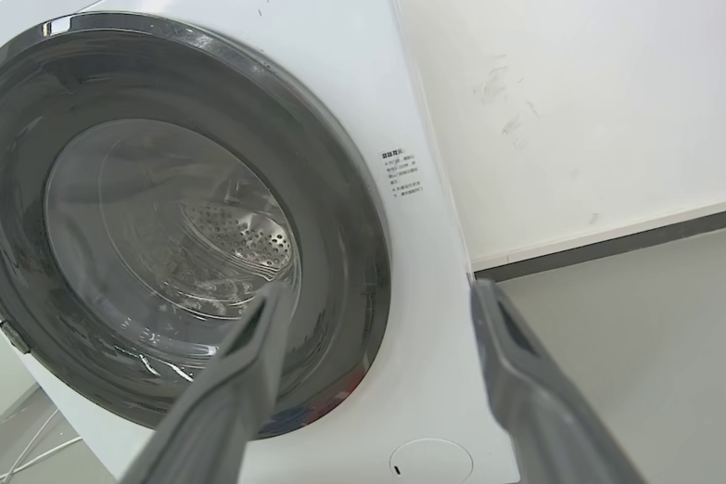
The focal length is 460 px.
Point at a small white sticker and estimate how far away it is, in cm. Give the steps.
Location: (402, 172)
Edge pixels: (396, 148), (409, 194)
Size in the image = sqrt((409 - 396)^2 + (194 - 148)^2) = 48 px
Physical size: about 4.5 cm
Depth = focal length * physical size / size in the image = 460 * 4.5 / 48 = 43.1 cm
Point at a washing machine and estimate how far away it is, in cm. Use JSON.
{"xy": [135, 103], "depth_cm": 42.0}
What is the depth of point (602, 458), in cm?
6.7
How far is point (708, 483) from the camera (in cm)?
57.9
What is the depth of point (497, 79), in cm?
95.4
